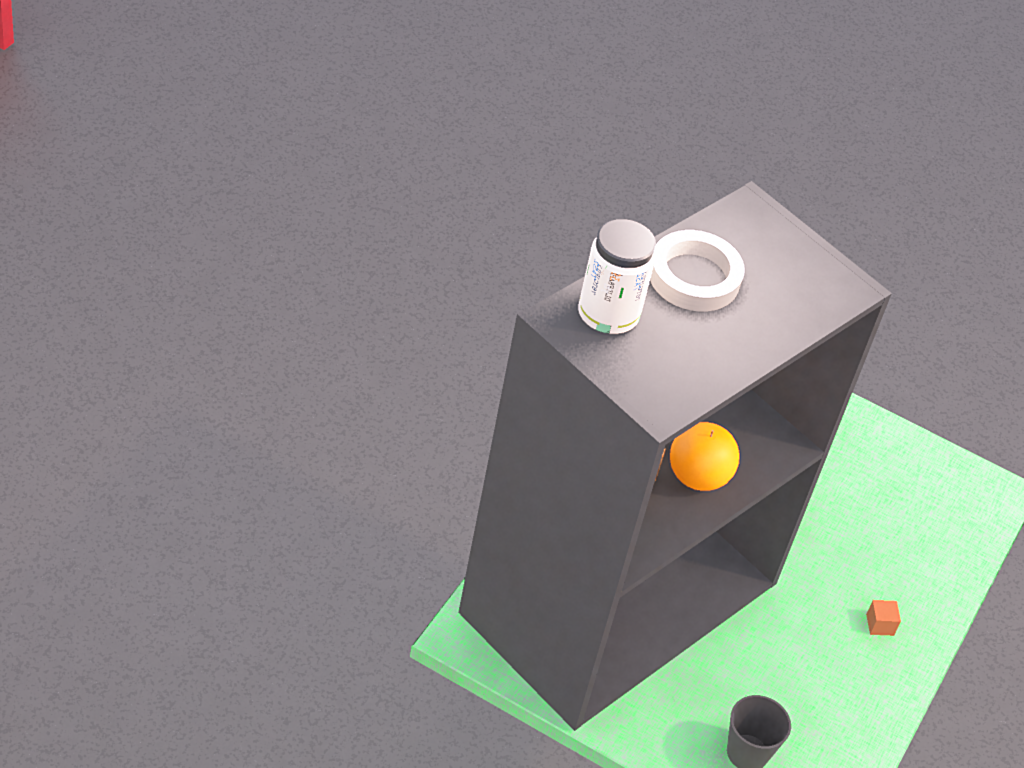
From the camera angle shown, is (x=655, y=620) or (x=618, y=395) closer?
(x=618, y=395)

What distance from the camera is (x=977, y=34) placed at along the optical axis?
5.18 m

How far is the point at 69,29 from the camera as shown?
471.8 cm

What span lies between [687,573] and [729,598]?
2.63 inches

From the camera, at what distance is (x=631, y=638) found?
2.65 m

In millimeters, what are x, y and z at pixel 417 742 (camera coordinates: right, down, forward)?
(-168, 639, 3568)

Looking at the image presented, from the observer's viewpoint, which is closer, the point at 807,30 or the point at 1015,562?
the point at 1015,562

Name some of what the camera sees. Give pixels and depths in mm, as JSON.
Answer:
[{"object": "block", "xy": [883, 617], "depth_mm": 2703}]

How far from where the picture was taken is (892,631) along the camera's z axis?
8.921ft

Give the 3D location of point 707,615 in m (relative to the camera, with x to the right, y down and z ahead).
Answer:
(0.263, 0.311, 2.693)

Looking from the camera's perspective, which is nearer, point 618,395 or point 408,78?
point 618,395

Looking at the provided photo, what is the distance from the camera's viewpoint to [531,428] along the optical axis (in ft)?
7.58

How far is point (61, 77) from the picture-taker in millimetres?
4603

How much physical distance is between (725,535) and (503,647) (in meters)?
0.38

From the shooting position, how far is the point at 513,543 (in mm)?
2462

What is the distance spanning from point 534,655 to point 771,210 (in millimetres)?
640

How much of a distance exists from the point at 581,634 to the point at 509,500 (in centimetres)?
18.6

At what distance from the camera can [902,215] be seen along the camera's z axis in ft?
15.34
